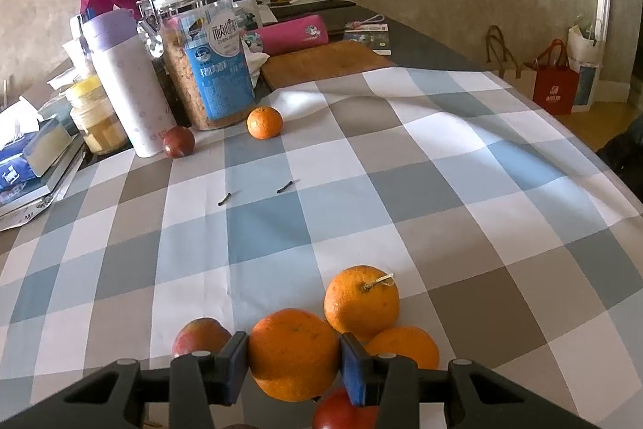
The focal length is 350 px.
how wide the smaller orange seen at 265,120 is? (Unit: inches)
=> About 1.5 in across.
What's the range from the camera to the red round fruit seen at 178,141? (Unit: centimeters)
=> Looks like 35.1 cm.
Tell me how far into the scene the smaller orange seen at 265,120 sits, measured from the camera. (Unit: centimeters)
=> It's roughly 34.3 cm from the lens.
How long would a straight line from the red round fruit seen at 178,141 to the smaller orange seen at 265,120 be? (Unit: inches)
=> About 3.9 in, straight-line.
